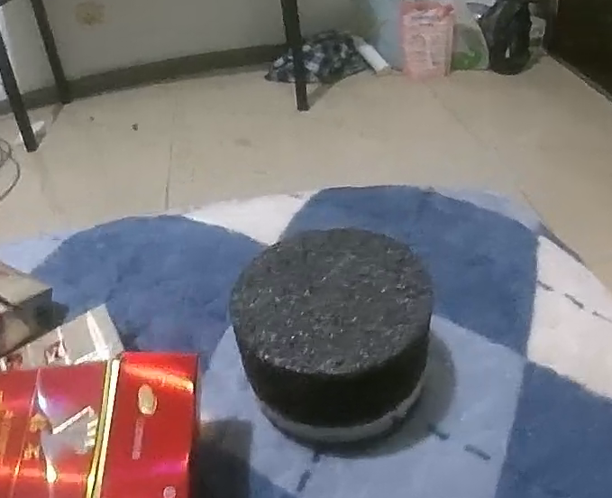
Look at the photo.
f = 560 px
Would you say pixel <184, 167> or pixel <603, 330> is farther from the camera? pixel <184, 167>
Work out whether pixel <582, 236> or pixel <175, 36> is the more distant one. Pixel <175, 36>, by depth.
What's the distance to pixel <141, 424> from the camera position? That's 0.18 m.
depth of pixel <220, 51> About 2.06 m.
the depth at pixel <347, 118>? 1.72 m or so.
